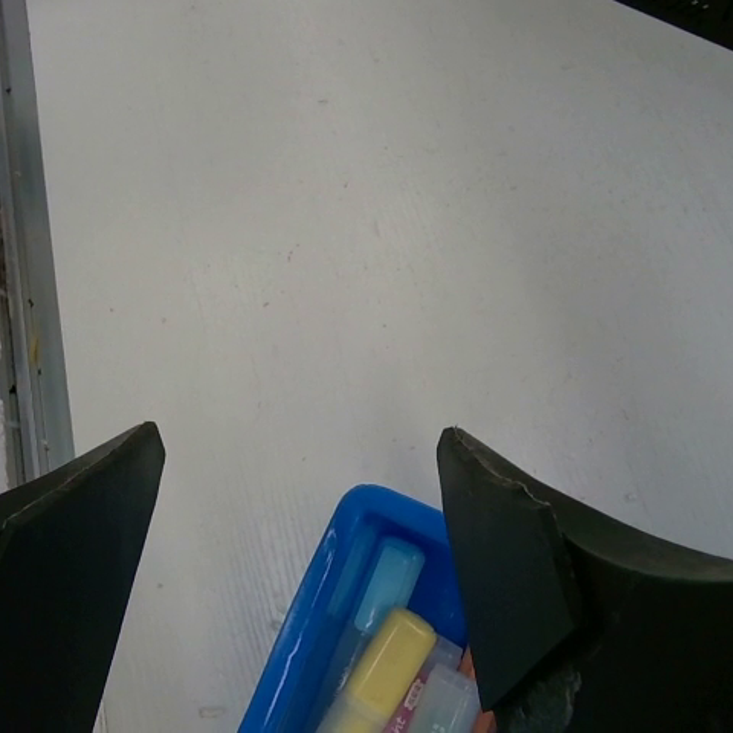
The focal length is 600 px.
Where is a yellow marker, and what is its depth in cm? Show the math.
Pixel: (373, 694)
Endpoints: (356, 667), (404, 696)
Apparent size = √((404 - 356)² + (696 - 667)²) = 56 px
Physical size ≈ 2.3 cm
Distance = focal length · physical size / apparent size = 600 · 2.3 / 56 = 24.6 cm
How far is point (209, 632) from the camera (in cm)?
30.9
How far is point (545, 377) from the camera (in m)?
0.31
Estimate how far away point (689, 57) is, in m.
0.35
